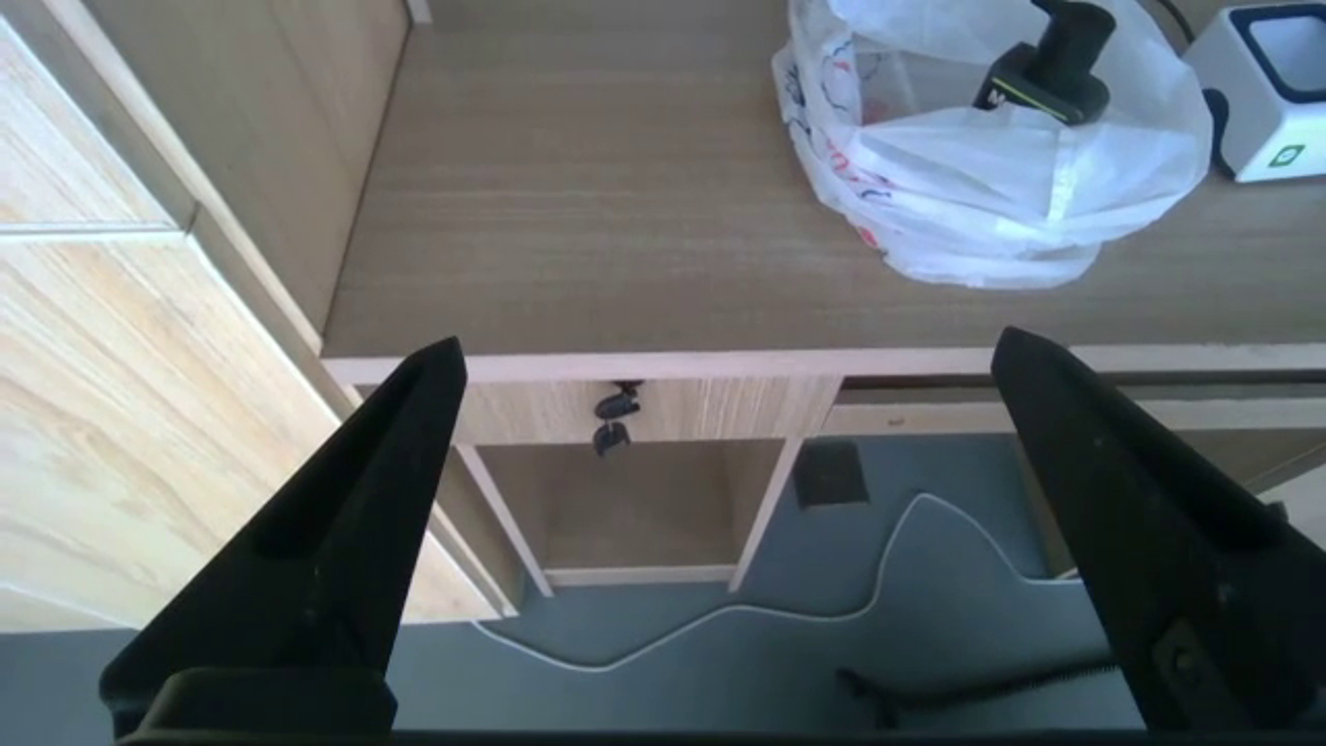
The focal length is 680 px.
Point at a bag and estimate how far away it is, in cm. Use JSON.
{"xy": [987, 195], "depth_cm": 35.7}
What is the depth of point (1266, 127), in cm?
44.1
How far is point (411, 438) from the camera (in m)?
0.102
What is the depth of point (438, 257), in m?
0.418
